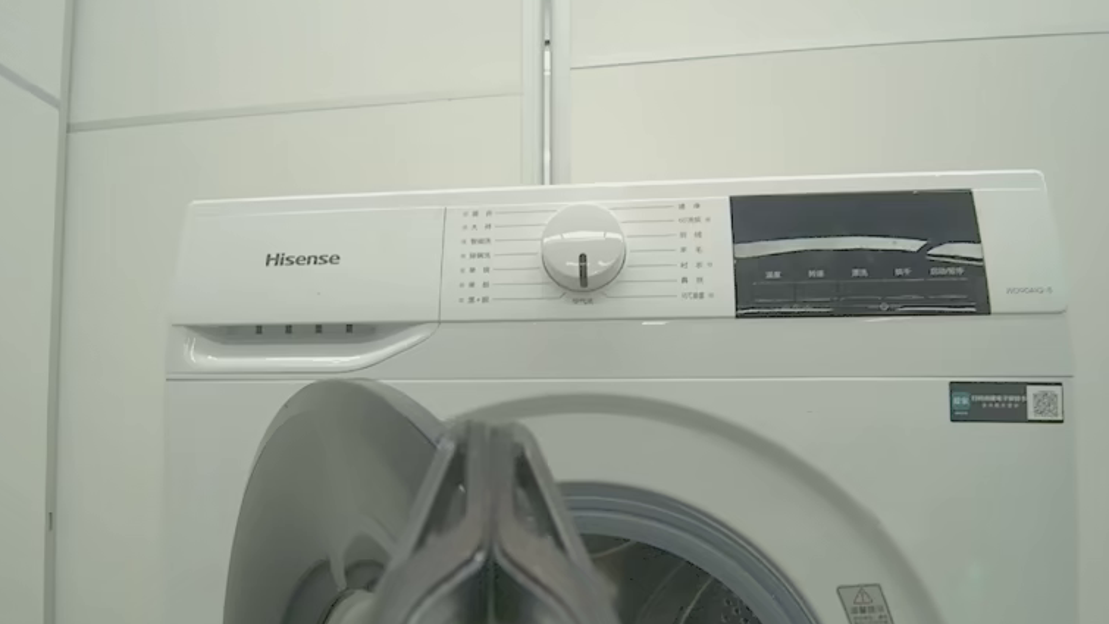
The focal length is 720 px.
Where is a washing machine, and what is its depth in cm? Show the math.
Position in the image: (766, 348)
Opposite edges: (165, 518), (1074, 518)
Apparent span = 1074 - 165 = 909 px
True span ≈ 56.8 cm
Depth = focal length · true span / apparent span = 720 · 56.8 / 909 = 45.0 cm
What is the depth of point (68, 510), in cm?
115.9
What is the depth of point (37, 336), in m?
1.14
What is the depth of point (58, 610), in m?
1.17
